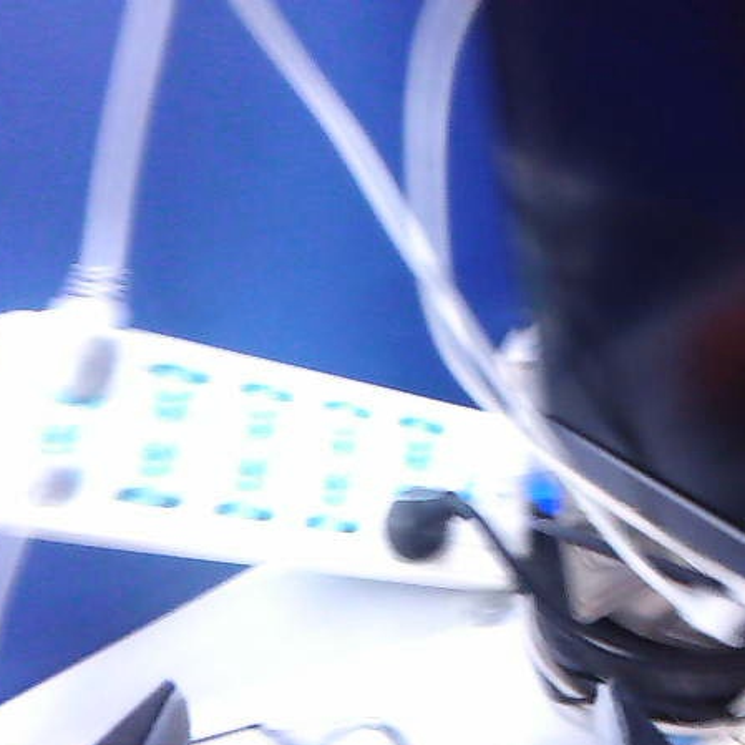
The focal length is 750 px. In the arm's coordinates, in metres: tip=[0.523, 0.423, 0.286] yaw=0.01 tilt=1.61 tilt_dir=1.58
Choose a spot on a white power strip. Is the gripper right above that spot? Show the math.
White power strip: pixel (175, 447)
Spot straight below the gripper: below the image
Offset right in the image: about -0.156 m
Offset up in the image: about 0.239 m
Image right, in the arm's axes = (cos(yaw), sin(yaw)) = (cos(0.01), sin(0.01)) = (1.000, 0.010)
Image up, in the arm's axes = (-sin(yaw), cos(yaw)) = (-0.010, 1.000)
Move = offset right * image right + offset up * image up = -0.156 * (1.000, 0.010) + 0.239 * (-0.010, 1.000) = (-0.158, 0.237) m
New position = tip + move = (0.523, 0.423) + (-0.158, 0.237) = (0.365, 0.660) m
Distance to move = sqrt((-0.158)^2 + 0.237^2) = 0.285 m
Lined up (within 0.02 m)? 0.285 >= 0.02, so no
